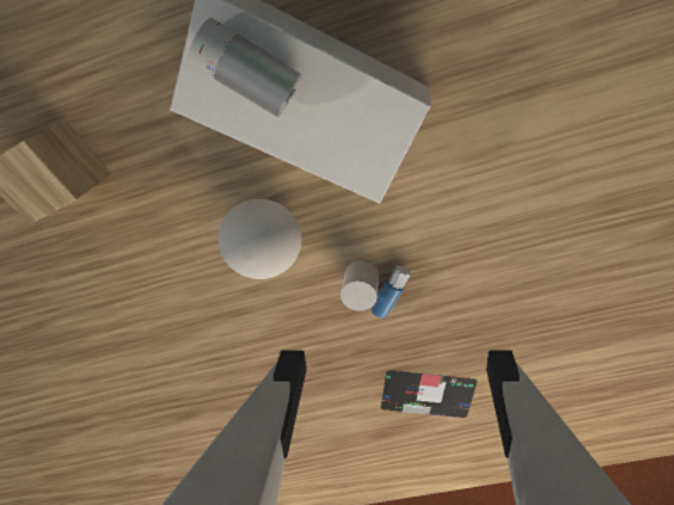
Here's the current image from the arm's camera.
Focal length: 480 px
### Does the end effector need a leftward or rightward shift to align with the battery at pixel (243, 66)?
left

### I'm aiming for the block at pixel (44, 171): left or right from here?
left

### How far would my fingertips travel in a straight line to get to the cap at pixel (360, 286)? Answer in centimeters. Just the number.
24.5

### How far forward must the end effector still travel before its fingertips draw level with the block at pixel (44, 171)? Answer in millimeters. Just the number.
198

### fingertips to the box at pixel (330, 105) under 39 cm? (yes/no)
Yes.

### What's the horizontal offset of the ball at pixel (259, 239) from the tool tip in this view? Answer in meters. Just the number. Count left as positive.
0.090

